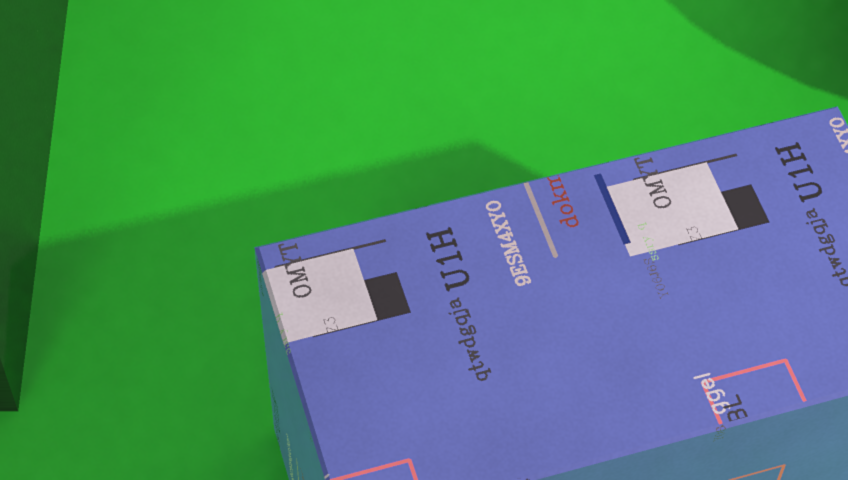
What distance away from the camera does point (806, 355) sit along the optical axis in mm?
358

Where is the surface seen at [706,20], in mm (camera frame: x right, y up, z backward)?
(74, 58, -503)

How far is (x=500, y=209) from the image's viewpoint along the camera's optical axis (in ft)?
1.232

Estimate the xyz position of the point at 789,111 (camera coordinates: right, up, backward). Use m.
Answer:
(0.093, 0.033, -0.486)

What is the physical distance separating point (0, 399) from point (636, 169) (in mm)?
155

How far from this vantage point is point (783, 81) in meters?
0.492

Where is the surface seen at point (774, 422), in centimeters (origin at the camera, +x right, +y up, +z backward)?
(6.5, -3.4, -35.4)

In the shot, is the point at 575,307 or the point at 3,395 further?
the point at 3,395

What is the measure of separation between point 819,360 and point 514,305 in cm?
5.8

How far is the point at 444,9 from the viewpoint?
503 mm

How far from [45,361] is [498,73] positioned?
137 millimetres

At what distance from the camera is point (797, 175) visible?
15.00 inches

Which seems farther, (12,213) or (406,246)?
(12,213)

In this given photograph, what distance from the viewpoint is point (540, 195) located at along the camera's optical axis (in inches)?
14.86

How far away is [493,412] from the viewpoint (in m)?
0.350

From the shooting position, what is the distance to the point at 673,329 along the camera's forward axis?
1.184ft

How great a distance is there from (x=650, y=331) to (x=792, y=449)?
0.121 feet

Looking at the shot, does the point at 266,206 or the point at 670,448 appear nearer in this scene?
the point at 670,448

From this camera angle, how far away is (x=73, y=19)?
1.640 feet

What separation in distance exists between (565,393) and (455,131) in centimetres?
14.1

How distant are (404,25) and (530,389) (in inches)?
6.73

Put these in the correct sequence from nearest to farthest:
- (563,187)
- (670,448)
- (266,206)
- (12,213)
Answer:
1. (670,448)
2. (563,187)
3. (12,213)
4. (266,206)

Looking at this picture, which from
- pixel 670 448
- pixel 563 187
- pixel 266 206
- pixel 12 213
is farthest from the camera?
pixel 266 206
